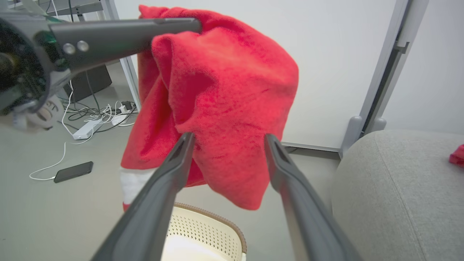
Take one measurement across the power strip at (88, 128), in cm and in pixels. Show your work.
Real size ≈ 21.2 cm
Endpoints: (76, 139), (101, 119)
Size in the image = √((101 - 76)² + (139 - 119)²) = 32 px
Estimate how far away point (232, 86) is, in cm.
9.7
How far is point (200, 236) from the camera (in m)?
0.50
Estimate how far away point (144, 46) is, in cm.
9.8
